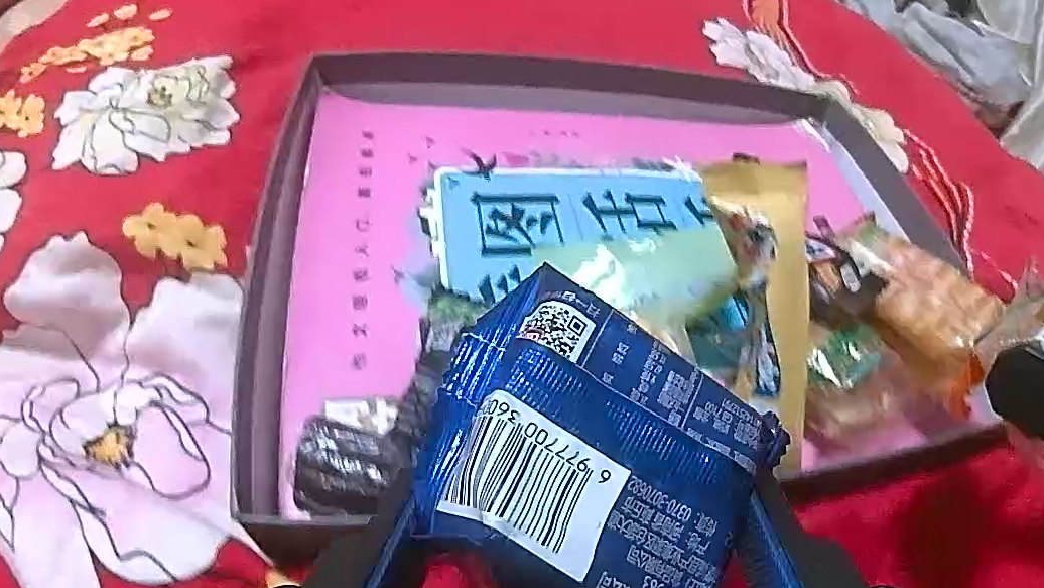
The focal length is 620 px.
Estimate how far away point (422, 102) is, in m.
0.29
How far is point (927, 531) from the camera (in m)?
0.20
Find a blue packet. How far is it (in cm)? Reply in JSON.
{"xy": [583, 459], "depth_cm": 9.8}
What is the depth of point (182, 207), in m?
0.20
